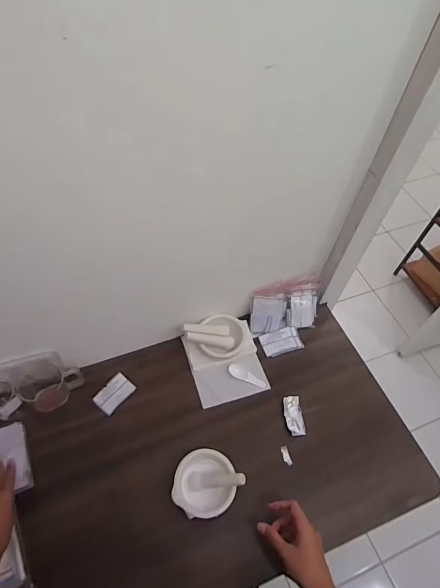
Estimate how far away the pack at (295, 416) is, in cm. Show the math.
Edge pixels: (289, 395), (298, 436)
Actual span ≈ 8.1 cm
Span in the image = √((298 − 289)² + (436 − 395)²) = 42 px
Focal length ≈ 380 px
Depth = focal length × actual span / span in the image = 380 × 8.1 / 42 = 73.3 cm
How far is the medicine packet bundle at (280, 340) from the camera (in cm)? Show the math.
Edge pixels: (262, 348), (299, 335)
Actual span ≈ 8.5 cm
Span in the image = √((299 − 262)² + (348 − 335)²) = 39 px
Depth = focal length × actual span / span in the image = 380 × 8.5 / 39 = 82.8 cm
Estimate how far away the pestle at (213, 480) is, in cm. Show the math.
Edge pixels: (188, 481), (245, 481)
Actual span ≈ 9.7 cm
Span in the image = 245 − 188 = 57 px
Depth = focal length × actual span / span in the image = 380 × 9.7 / 57 = 64.7 cm
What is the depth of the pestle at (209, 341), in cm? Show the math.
Edge pixels: (185, 338), (234, 343)
Actual span ≈ 10.1 cm
Span in the image = √((234 − 185)² + (343 − 338)²) = 49 px
Depth = focal length × actual span / span in the image = 380 × 10.1 / 49 = 78.3 cm
